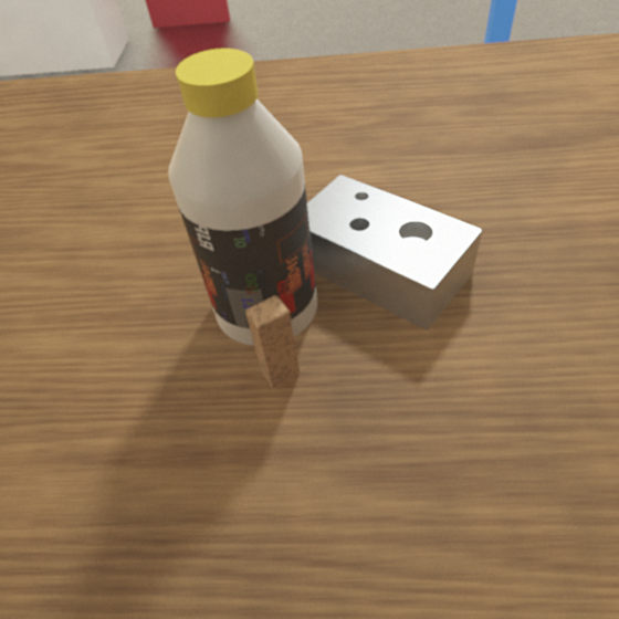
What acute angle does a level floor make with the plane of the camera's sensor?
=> approx. 41°
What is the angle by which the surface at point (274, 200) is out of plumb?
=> approx. 0°
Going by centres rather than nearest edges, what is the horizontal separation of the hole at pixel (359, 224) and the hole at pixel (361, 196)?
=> approx. 2.6 cm
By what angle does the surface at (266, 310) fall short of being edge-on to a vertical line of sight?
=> approx. 90°
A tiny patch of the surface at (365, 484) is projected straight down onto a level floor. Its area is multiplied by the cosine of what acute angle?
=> approx. 0°
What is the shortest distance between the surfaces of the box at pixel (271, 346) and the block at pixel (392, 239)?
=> approx. 5.8 cm
